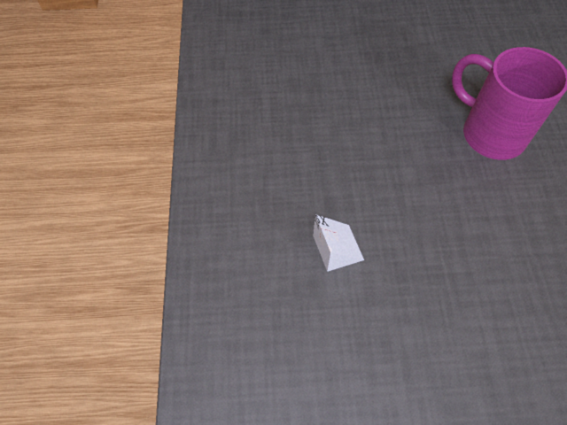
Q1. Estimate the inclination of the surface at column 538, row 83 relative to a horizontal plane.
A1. 90 deg

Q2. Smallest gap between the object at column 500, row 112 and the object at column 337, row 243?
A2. 170 millimeters

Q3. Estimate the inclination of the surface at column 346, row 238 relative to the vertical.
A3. 40 deg

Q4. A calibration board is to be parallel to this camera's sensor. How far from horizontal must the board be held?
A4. 29 deg

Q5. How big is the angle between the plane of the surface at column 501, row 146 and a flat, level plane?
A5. 90 deg

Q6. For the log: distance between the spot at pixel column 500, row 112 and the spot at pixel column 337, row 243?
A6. 206 millimeters

